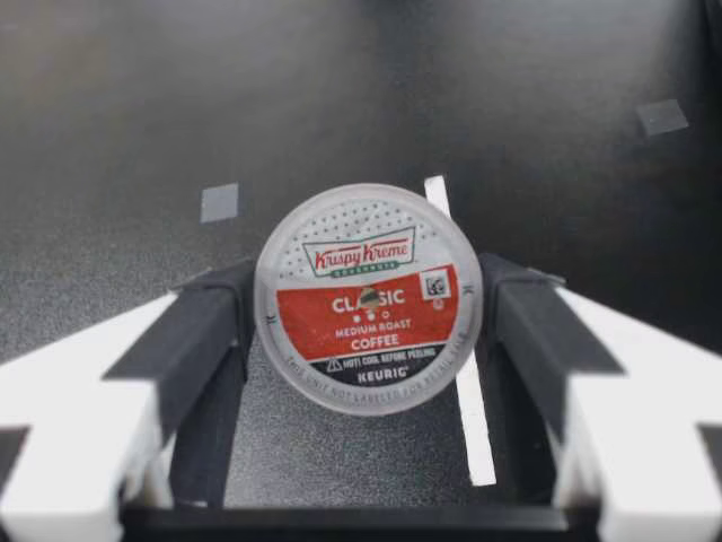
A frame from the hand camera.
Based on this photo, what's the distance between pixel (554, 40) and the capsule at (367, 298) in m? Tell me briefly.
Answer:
As the crow flies, pixel (554, 40) to the capsule at (367, 298) is 0.301 m.
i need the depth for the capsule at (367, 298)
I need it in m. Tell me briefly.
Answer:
The camera is separated from the capsule at (367, 298) by 0.119 m.
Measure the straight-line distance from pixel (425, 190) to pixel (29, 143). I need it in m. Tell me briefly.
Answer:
The actual distance between pixel (425, 190) and pixel (29, 143) is close to 0.237 m.
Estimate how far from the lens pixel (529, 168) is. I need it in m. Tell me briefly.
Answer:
Measured from the camera, pixel (529, 168) is 0.329 m away.
